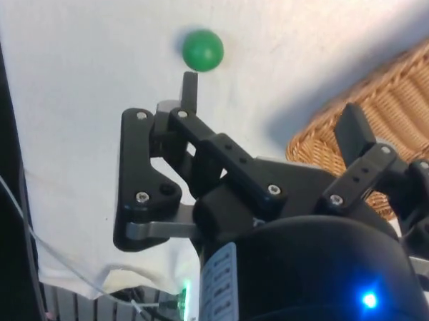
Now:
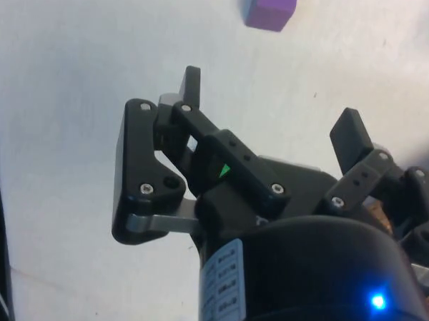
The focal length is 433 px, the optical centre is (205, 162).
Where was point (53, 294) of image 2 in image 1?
[65, 200]
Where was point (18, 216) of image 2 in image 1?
[26, 117]
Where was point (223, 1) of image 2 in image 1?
out of view
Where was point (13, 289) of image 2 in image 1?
[28, 196]
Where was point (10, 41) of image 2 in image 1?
out of view
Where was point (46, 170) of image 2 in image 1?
[46, 66]
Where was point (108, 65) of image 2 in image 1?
out of view
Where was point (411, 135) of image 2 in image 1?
[380, 12]
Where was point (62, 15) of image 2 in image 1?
out of view
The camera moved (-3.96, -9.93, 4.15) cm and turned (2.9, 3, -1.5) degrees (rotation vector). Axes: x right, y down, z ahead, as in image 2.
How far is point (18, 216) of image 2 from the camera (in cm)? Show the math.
In image 1: (26, 117)
Lens distortion: small
Without the rotation = (26, 117) rotated by (-2.9, -3, 1.5) degrees = (1, 133)
Shift in y = 133 - 216 = -83 px
Pixels from centre = 133 - 162 = -29 px
Depth = (focal length * move down - pixels from centre * move ahead) / shift = (433 * (-9.93) - (-29) * 4.15) / (-83) = (-4299.69 - (-120.35)) / (-83) = -4179.34 / (-83) = 50.4 cm
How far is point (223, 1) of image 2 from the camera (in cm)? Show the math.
In image 1: out of view, so can't triangulate
Depth by eye ~ 34.1 cm
